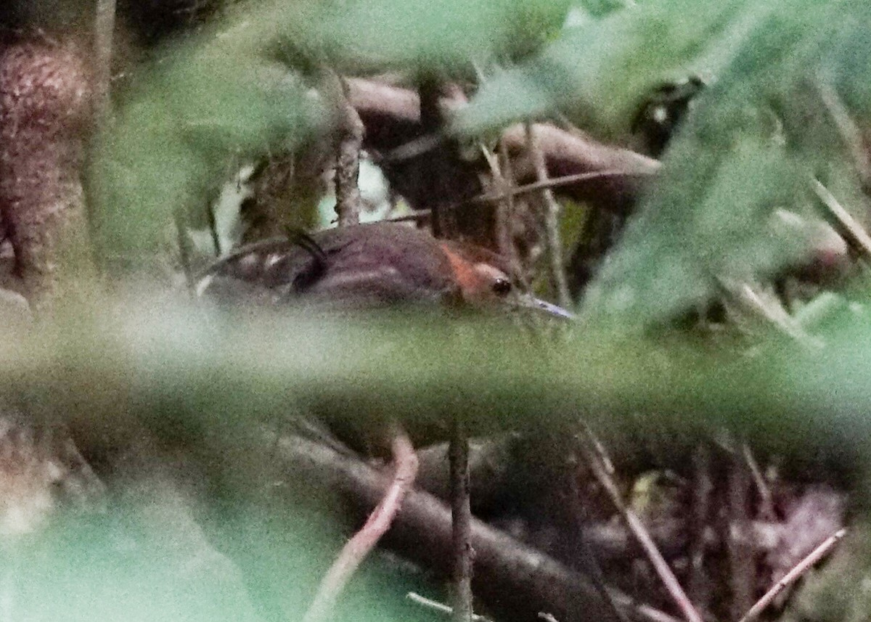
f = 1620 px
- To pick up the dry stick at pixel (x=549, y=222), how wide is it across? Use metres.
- 0.008 metres.
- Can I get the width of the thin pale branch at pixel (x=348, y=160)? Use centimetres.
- 1.2 centimetres.
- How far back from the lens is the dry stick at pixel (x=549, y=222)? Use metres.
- 1.084 metres.
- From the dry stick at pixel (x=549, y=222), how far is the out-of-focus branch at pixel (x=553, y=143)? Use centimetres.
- 18.8 centimetres.
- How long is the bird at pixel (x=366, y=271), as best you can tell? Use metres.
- 0.169 metres.
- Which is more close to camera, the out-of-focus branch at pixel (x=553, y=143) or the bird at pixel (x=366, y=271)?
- The bird.
